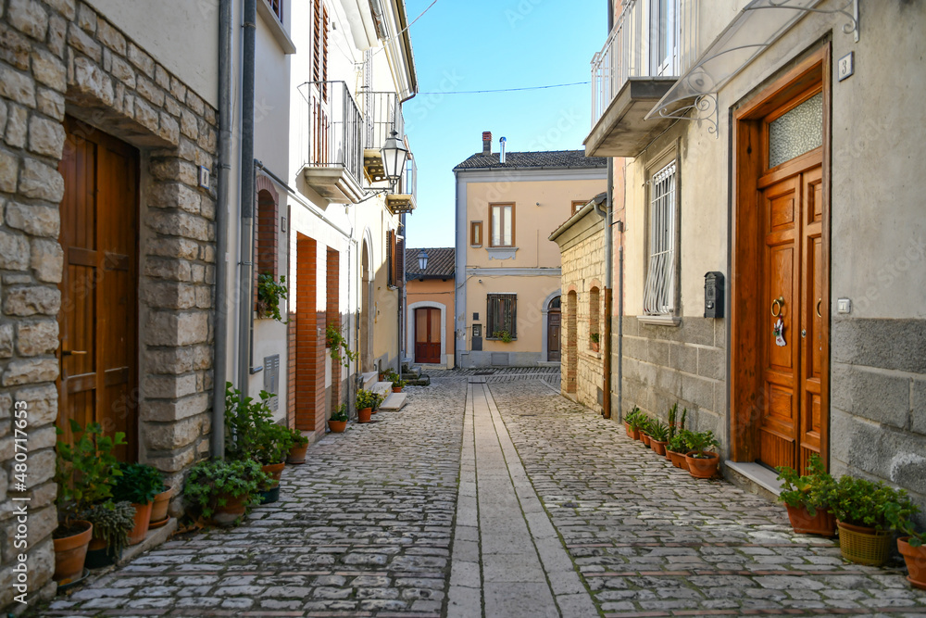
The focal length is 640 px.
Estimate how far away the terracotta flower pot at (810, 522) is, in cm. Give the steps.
Endpoints: (788, 517), (835, 524)
Physical size ≈ 30.5 cm
Size in pixels = √((835 − 788)² + (524 − 517)²) = 48 px
Distance = focal length × physical size / size in pixels = 640 × 30.5 / 48 = 406.7 cm
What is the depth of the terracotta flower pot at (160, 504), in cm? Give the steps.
Endpoints: (164, 485), (157, 522)
Physical size ≈ 23.4 cm
Size in pixels = √((164 − 157)² + (522 − 485)²) = 38 px
Distance = focal length × physical size / size in pixels = 640 × 23.4 / 38 = 394.1 cm
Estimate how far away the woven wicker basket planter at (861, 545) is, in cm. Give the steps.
Endpoints: (839, 540), (889, 550)
Physical size ≈ 28.9 cm
Size in pixels = √((889 − 839)² + (550 − 540)²) = 51 px
Distance = focal length × physical size / size in pixels = 640 × 28.9 / 51 = 362.7 cm
